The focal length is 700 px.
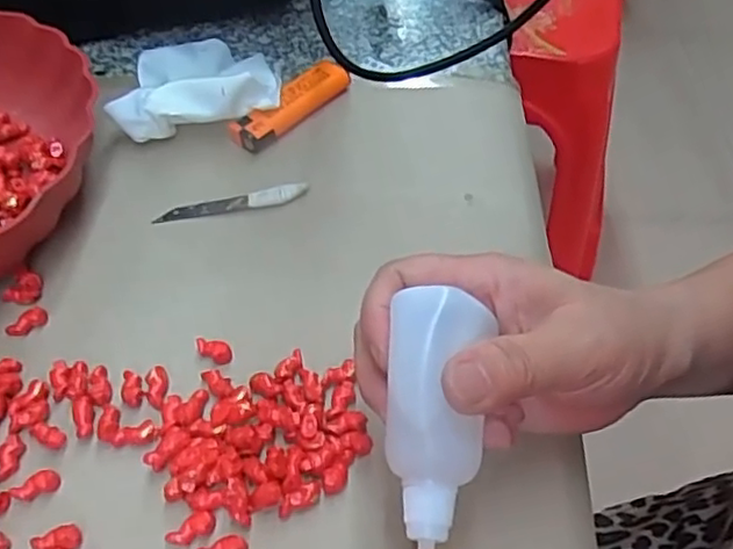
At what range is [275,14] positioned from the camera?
50.4cm

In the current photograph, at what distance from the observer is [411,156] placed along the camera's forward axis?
0.396 m

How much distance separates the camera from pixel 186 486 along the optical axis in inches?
10.59

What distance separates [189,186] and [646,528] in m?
0.336

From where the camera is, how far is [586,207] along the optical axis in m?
1.079

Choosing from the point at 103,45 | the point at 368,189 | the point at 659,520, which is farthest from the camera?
the point at 103,45

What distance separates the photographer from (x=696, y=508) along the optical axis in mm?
415

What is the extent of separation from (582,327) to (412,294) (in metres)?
0.059

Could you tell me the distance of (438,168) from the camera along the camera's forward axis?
0.392 meters

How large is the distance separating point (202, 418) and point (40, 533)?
0.238 ft

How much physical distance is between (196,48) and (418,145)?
0.564 feet

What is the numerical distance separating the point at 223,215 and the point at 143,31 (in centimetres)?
19.9

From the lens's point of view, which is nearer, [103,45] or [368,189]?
[368,189]

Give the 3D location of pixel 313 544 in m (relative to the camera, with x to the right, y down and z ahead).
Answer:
(-0.020, 0.101, 0.265)

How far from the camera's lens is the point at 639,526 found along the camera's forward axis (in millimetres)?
433

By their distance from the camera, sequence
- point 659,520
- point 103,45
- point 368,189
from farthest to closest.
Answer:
point 103,45 → point 659,520 → point 368,189

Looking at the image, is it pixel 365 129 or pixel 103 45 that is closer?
pixel 365 129

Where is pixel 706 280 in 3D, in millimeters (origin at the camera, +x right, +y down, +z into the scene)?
(148, 2, 306)

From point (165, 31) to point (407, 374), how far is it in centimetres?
37.6

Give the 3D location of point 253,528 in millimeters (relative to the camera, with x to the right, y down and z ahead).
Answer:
(-43, 97, 271)

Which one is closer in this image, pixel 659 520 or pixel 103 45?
pixel 659 520

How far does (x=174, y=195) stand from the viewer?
38.7 cm

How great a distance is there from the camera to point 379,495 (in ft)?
0.910
